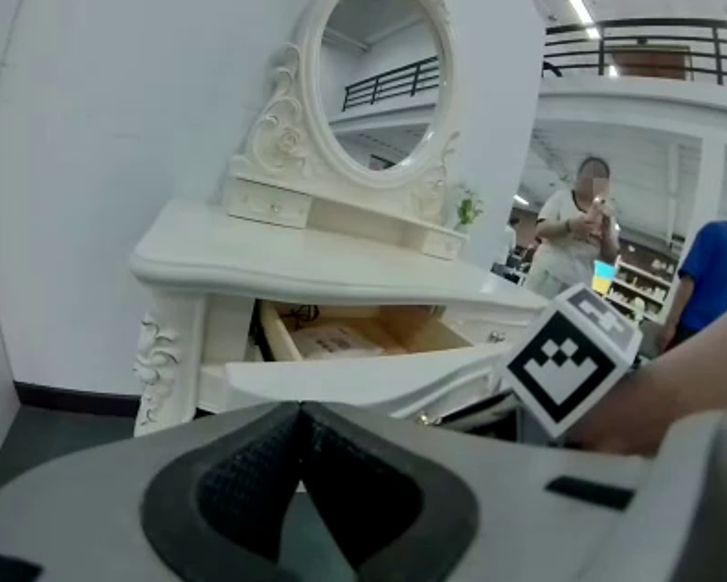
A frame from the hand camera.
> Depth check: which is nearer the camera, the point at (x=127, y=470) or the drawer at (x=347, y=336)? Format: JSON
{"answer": "point at (x=127, y=470)"}
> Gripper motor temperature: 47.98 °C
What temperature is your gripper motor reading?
My gripper motor is reading 47.98 °C.
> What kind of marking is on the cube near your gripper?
A black and white pixelated square pattern
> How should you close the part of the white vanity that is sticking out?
Push its front gently inward
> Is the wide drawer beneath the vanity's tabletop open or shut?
The wide drawer is open.
